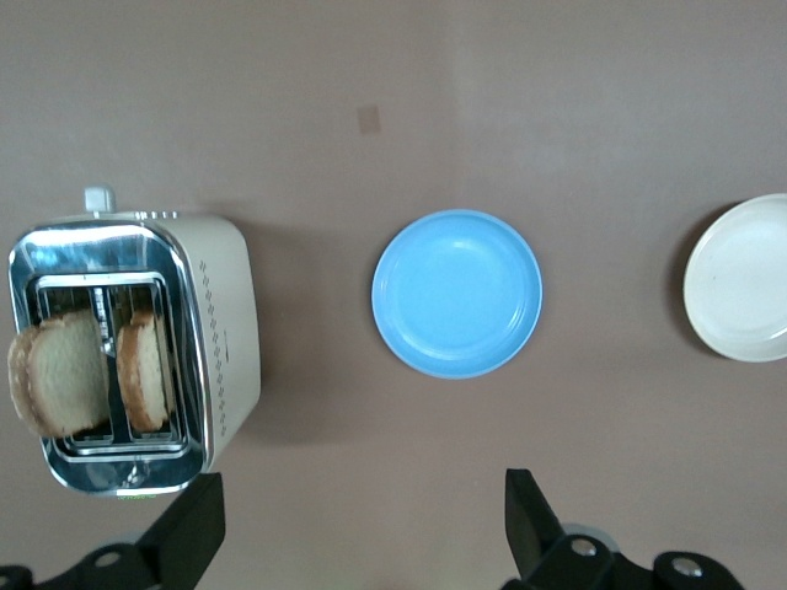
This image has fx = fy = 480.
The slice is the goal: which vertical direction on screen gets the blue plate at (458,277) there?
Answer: Down
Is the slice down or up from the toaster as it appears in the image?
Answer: Down
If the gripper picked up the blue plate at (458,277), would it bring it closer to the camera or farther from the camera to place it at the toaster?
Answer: Closer
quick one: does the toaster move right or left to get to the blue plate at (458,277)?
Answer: Right
